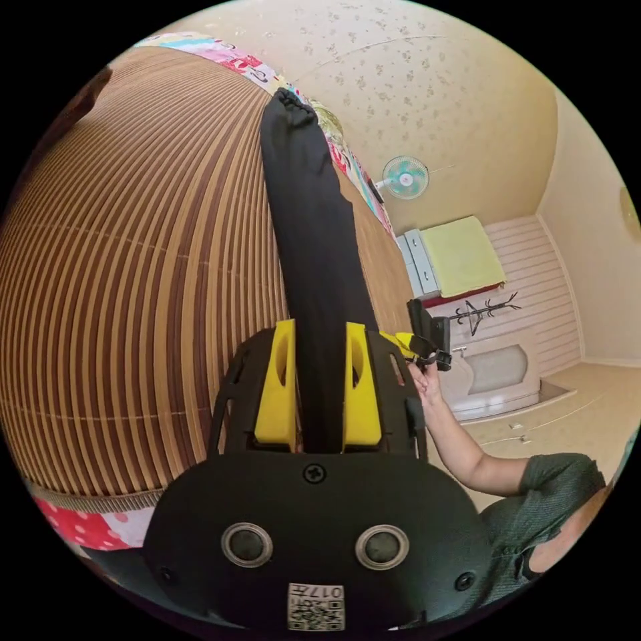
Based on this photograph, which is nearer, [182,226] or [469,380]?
[182,226]

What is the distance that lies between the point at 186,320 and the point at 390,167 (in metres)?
1.93

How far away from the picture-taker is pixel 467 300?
7.714 feet

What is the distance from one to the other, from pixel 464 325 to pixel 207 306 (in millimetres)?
3129

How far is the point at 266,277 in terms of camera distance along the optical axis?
196 millimetres

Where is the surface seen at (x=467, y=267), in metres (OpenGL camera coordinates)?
(1.989, 0.836, -2.087)

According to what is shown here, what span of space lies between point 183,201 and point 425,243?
2.99m

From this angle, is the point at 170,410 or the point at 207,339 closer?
the point at 170,410

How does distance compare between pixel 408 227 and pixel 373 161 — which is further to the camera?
pixel 408 227

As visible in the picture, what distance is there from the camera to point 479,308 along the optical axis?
2224 mm

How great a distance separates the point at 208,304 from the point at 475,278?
2961mm

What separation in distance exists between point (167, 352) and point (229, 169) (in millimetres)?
232

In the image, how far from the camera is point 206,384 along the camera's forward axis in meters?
0.12

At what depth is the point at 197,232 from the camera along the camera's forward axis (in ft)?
0.44

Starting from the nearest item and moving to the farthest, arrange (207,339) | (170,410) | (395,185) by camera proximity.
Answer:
(170,410)
(207,339)
(395,185)

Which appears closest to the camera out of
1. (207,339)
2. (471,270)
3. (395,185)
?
(207,339)

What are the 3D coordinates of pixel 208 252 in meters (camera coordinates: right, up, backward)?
(-0.102, 0.067, -0.142)

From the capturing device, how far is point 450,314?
243.5 cm

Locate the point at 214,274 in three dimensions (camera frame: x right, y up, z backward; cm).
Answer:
(-9.5, 4.6, -14.4)

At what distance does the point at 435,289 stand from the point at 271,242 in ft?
8.52

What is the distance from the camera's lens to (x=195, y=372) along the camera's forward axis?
11.4cm

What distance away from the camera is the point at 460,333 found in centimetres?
239.8

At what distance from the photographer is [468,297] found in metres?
2.34
